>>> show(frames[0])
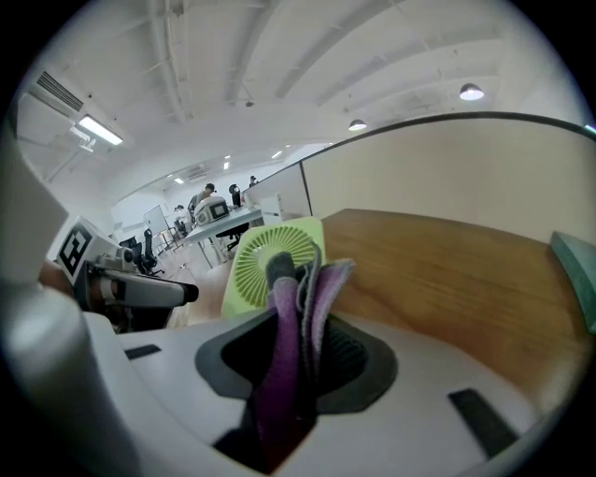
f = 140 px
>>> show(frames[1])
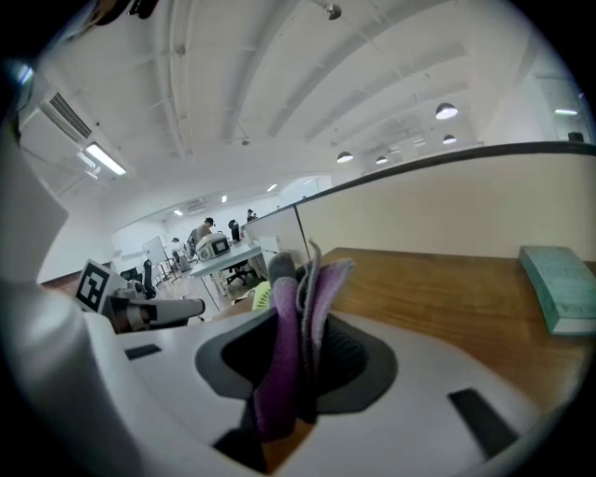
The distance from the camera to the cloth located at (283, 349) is 0.08 meters.
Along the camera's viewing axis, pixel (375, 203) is 0.44 meters out.
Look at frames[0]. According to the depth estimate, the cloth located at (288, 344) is 0.08 meters from the camera.
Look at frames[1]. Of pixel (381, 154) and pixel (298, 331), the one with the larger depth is pixel (381, 154).
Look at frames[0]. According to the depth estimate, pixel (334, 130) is 4.09 meters from the camera.
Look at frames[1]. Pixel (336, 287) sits 0.09 meters from the camera.
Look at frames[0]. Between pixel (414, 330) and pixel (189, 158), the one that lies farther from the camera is pixel (189, 158).
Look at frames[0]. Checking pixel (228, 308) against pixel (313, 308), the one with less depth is pixel (313, 308).
